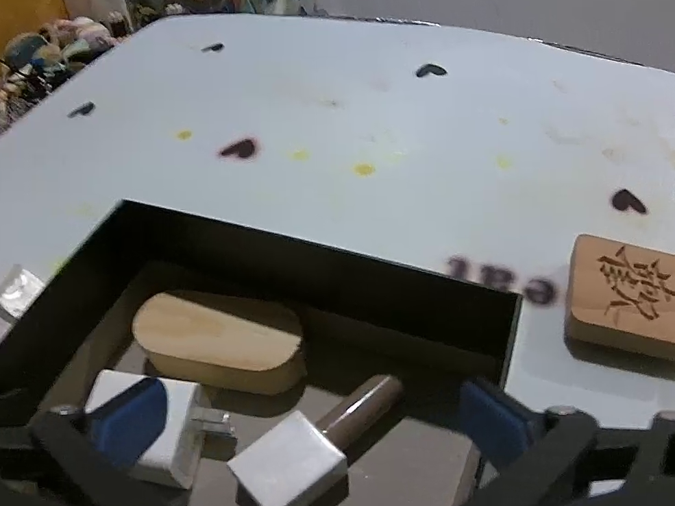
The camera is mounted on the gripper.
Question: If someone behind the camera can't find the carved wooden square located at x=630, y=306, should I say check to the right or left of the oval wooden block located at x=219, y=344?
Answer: Right

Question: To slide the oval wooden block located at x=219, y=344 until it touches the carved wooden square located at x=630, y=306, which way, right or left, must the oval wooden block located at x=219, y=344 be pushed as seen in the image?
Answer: Right

